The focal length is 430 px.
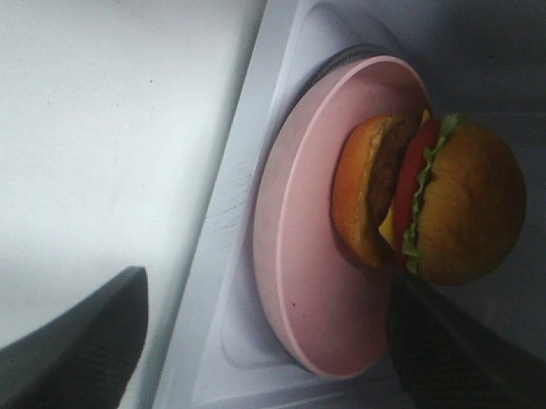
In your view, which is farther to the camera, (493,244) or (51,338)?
(493,244)

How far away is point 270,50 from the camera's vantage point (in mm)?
230

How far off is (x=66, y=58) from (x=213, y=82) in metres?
0.085

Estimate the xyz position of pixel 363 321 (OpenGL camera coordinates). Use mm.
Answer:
(64, -94, -304)

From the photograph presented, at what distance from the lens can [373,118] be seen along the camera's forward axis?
282 mm

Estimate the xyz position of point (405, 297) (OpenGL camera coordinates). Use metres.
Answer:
(0.035, -0.029, -0.112)

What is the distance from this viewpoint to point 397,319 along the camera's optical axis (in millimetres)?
117

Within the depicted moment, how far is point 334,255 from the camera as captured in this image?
30.1 centimetres

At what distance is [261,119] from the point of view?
22.5 centimetres

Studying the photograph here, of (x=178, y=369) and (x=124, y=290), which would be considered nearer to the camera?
(x=124, y=290)

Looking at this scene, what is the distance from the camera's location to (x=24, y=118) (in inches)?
7.14

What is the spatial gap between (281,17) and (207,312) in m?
0.154

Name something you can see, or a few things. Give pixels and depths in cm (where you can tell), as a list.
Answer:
- round pink plate (299, 256)
- burger (435, 200): 24.4 cm

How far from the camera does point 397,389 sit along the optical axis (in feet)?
1.094

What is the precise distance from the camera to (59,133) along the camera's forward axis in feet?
0.633

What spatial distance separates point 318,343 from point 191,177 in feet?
0.427

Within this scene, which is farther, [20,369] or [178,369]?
[178,369]

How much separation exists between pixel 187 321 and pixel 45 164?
0.095m
